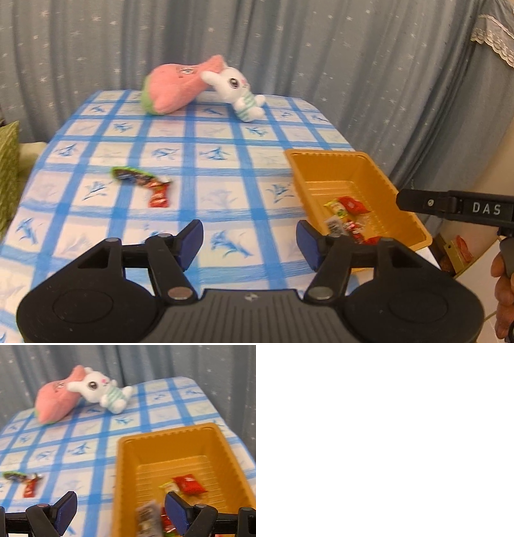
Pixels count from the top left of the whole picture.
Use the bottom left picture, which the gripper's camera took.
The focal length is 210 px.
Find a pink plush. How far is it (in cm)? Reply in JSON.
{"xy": [57, 400], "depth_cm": 64.0}
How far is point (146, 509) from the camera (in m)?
0.329
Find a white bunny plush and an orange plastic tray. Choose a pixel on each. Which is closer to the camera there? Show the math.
White bunny plush: pixel (105, 392), depth ≈ 61.0 cm
Orange plastic tray: pixel (178, 438), depth ≈ 42.2 cm
Comparison: 42.2 < 61.0
Closer to the camera: orange plastic tray
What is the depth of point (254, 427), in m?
1.023
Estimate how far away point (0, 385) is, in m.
0.863
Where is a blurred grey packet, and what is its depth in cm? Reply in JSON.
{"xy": [148, 526], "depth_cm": 30.1}
